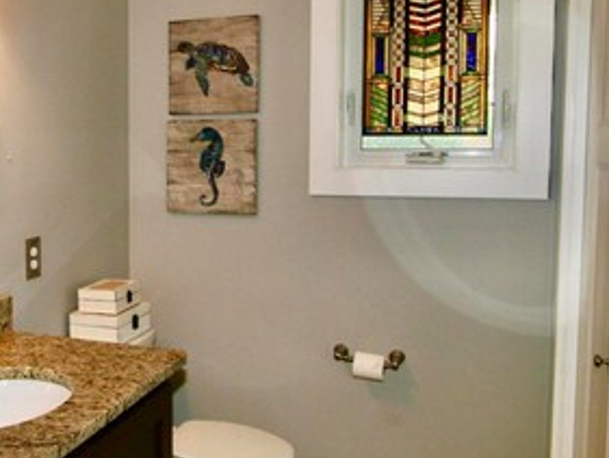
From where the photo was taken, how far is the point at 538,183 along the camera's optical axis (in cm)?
230

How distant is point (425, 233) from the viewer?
7.90 feet

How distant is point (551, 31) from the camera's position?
224 cm

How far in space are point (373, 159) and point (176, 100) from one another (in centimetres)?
78

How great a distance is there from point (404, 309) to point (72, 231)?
3.98 feet

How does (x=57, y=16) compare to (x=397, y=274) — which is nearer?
(x=57, y=16)

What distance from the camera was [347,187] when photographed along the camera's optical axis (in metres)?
2.41

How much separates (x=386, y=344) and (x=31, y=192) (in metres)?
1.37

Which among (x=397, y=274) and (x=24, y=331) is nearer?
(x=24, y=331)

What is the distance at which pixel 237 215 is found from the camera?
8.27ft

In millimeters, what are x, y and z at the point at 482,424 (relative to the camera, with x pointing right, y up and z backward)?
(576, -658, -2481)

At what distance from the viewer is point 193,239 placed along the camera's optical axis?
2.56m

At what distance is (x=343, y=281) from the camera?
2.48 m

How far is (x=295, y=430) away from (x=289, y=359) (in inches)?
10.8

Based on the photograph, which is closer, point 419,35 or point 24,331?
point 24,331

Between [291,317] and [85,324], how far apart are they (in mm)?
786

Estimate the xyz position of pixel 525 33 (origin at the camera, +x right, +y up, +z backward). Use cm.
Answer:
(69, 65, -226)

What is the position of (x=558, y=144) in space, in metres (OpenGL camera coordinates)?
(0.79, 0.29, -2.30)

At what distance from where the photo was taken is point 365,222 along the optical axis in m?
2.44

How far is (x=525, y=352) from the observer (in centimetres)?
242

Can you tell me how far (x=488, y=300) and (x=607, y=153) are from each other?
2.27ft
